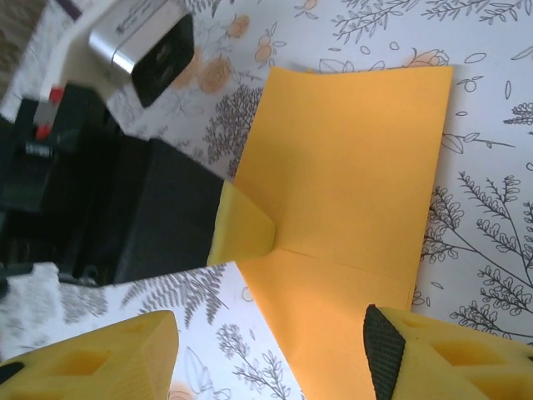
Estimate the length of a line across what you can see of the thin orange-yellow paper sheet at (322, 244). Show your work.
Physical span: about 15.8 cm
Endpoints: (298, 379), (353, 74)
Span in pixels = sqrt((353 - 298)^2 + (379 - 74)^2) = 310 px
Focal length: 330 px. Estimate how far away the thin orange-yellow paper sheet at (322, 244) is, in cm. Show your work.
Distance from the camera = focal length * physical span / span in pixels = 330 * 15.8 / 310 = 16.8 cm
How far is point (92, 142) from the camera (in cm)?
11.5
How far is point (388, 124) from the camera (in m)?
0.159
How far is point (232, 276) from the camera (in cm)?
19.4
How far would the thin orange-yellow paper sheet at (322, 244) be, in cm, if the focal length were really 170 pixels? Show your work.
Distance from the camera = focal length * physical span / span in pixels = 170 * 15.8 / 310 = 8.7 cm
